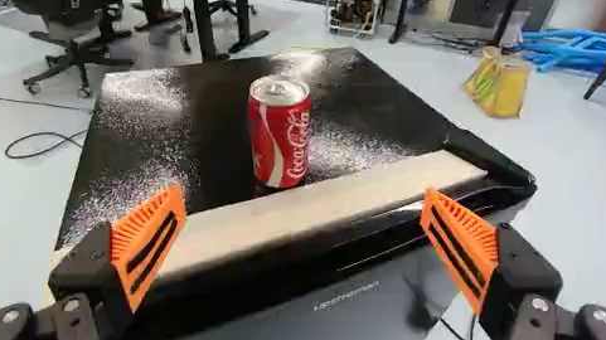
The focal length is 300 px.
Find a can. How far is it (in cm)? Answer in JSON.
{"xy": [280, 134], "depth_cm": 27.4}
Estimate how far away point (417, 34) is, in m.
3.296
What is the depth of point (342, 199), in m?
0.308
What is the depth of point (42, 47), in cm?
241.1
